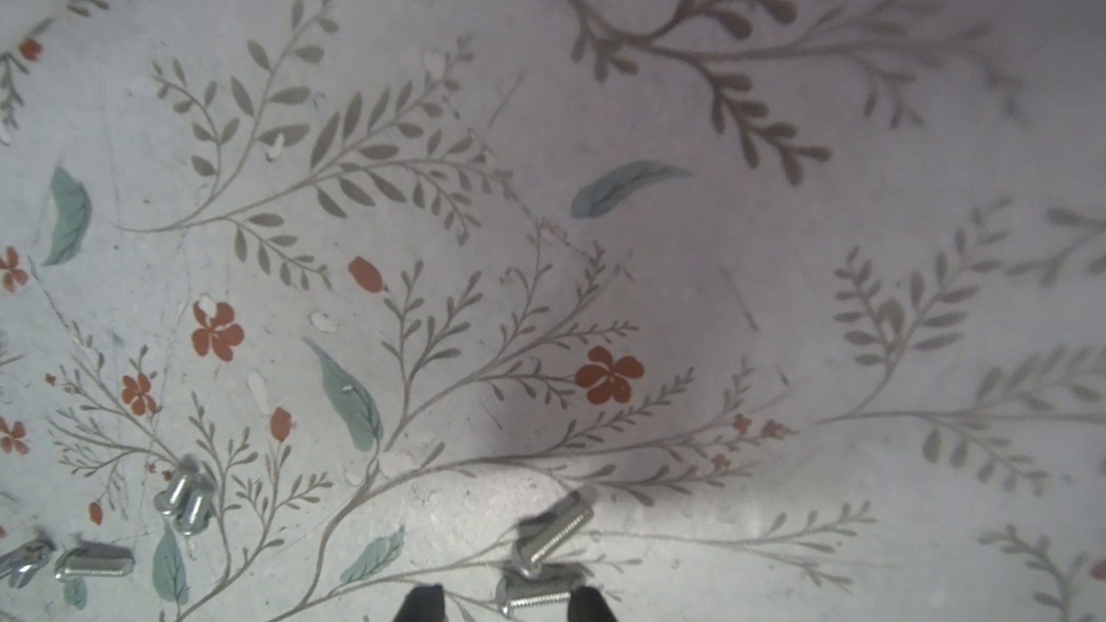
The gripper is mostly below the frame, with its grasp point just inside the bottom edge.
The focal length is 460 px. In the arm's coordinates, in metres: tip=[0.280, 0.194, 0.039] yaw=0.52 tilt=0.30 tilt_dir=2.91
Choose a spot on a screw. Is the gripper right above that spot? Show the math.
Screw: pixel (533, 548)
Spot straight below the gripper: (529, 526)
Error right in the picture ≈ 0.001 m
Error up in the picture ≈ -0.004 m
Picture right, in the arm's axes = (cos(yaw), sin(yaw)) = (cos(0.52), sin(0.52)) = (0.868, 0.497)
Picture up, in the arm's axes = (-sin(yaw), cos(yaw)) = (-0.497, 0.868)
Move = error right × picture right + error up × picture up = 0.001 × (0.868, 0.497) + (-0.004) × (-0.497, 0.868) = (0.003, -0.003) m
Goal = tip + move = (0.280, 0.194) + (0.003, -0.003) = (0.283, 0.191) m
Distance to move = √(0.003² + (-0.003)²) = 0.004 m
Lined up (within 0.02 m)? 0.004 < 0.02, so yes
